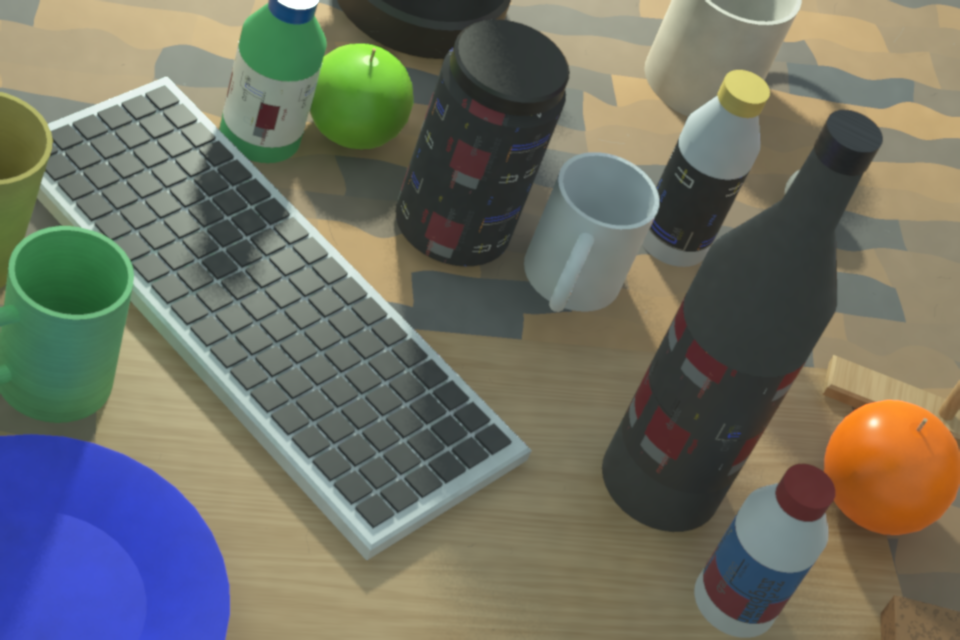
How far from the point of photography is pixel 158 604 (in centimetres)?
106.6

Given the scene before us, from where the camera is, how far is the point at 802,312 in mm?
1057

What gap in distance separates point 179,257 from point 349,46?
198 millimetres

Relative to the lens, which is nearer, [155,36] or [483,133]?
[483,133]

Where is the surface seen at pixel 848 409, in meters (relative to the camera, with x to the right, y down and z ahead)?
(0.239, 0.058, 1.300)

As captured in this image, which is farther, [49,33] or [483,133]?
[49,33]

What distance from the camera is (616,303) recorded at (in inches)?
51.51

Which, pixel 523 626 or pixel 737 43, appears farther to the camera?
pixel 737 43

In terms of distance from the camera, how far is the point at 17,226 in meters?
1.14

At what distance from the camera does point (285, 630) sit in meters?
1.08

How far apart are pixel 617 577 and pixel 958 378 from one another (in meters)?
0.32

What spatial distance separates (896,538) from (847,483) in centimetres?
6.6

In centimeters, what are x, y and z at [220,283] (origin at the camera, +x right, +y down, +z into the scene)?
(-15.7, -2.2, 121.2)

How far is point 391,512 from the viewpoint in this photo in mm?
1131

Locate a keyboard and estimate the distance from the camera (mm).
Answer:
[276, 318], 1202 mm

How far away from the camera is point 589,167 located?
128.4 cm

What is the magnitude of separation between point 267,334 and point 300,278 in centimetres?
4.9

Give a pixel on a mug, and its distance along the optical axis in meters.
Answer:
(583,245), 1.233 meters

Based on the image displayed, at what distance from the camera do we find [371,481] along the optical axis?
1142 mm
